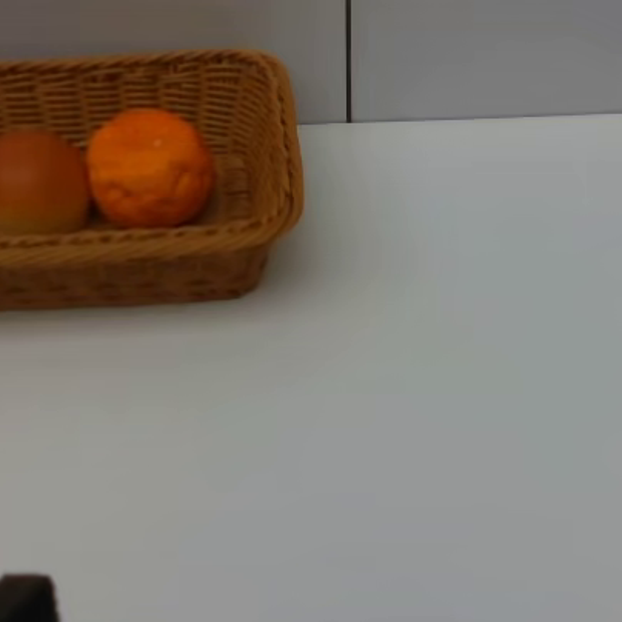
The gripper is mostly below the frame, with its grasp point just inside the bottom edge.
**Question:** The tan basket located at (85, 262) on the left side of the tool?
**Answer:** Yep

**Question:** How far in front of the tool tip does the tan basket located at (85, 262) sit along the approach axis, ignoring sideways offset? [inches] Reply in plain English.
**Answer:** Measured along the approach axis, the fingertips are short of the tan basket located at (85, 262) by 14.1 inches.

